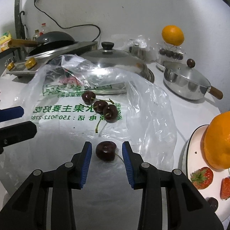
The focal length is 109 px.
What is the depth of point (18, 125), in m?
0.082
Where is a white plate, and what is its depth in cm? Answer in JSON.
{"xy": [195, 141], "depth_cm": 13.9}
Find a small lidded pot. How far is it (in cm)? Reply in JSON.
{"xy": [184, 79], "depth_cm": 21.4}
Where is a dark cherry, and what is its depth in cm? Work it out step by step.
Location: (106, 153)
Edges: (95, 149), (115, 152)
Size in pixels = sqrt((115 - 95)^2 + (152 - 149)^2) = 20 px
Real size: about 2.6 cm
Depth = focal length * real size / size in pixels = 109 * 2.6 / 20 = 14.2 cm
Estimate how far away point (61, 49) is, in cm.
33.8
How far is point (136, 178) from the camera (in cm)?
6.9
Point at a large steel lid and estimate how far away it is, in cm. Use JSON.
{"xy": [113, 60], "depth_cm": 27.9}
